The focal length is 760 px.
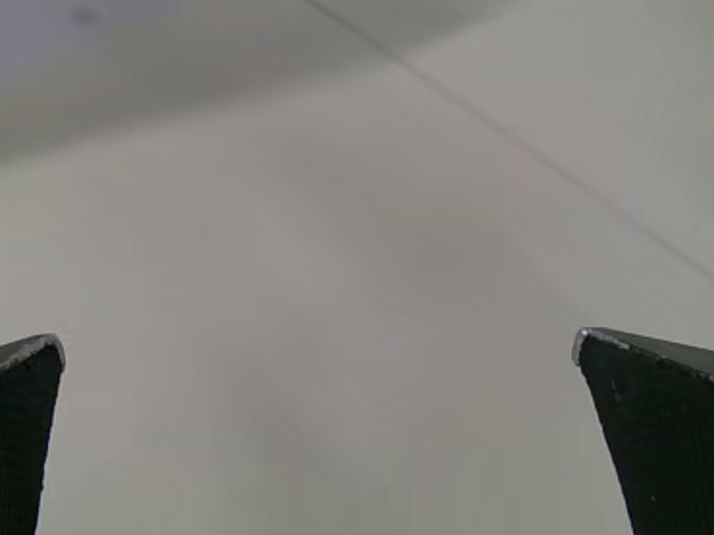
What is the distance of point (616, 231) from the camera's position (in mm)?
244

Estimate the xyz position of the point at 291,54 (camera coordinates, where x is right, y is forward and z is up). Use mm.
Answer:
(-25, 287, 80)

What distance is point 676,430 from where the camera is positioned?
84 mm

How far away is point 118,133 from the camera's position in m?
0.251

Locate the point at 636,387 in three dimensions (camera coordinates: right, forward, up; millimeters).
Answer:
(32, 92, -14)

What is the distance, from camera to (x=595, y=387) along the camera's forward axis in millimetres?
102

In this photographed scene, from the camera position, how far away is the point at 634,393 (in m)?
0.093

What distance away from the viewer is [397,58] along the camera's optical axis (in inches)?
11.42

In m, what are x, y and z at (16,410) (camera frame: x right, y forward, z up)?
(-0.037, 0.079, -0.016)

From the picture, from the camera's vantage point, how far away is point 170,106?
0.858 feet

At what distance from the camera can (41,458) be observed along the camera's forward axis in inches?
3.39

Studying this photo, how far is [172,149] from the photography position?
0.817 ft
